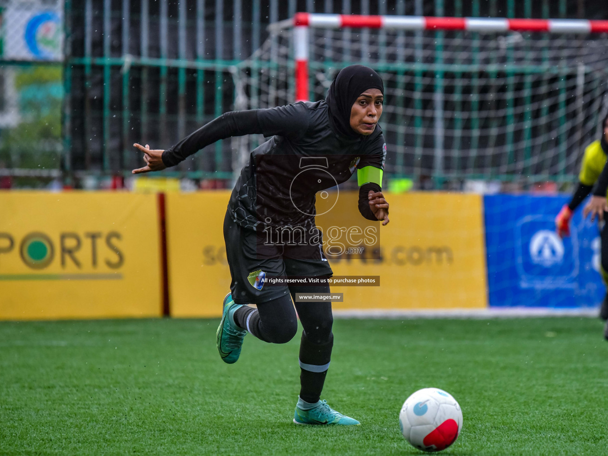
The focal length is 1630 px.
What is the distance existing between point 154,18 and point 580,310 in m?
9.68

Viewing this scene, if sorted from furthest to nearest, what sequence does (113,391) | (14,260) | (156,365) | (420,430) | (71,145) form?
(71,145) > (14,260) > (156,365) > (113,391) > (420,430)

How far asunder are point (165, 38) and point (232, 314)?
1789cm

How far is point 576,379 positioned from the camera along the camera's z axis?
11.0 metres

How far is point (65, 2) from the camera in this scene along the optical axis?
76.8 ft

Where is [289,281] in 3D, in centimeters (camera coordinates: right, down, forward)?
(-7, 27, 822)

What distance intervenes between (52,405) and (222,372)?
2.67 metres

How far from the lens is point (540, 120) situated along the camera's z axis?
26140mm

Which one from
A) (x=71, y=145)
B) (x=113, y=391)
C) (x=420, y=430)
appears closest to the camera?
(x=420, y=430)

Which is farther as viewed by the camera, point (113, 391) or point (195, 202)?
point (195, 202)

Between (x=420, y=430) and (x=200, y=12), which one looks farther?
(x=200, y=12)

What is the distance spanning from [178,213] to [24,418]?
35.8 ft

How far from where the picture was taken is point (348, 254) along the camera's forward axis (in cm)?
1936

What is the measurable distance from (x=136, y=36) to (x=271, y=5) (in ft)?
10.1

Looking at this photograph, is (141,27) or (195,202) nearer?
(195,202)

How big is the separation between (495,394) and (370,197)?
2493 mm

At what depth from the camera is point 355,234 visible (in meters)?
16.6

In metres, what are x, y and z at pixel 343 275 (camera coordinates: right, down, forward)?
(0.48, 0.58, 19.59)

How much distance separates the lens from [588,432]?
7.70 m

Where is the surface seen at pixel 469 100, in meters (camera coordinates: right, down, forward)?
(2.73, -2.09, 26.79)

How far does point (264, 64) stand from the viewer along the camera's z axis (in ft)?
81.3

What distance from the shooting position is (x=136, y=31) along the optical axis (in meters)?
26.4

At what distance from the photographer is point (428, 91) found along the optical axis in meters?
27.2
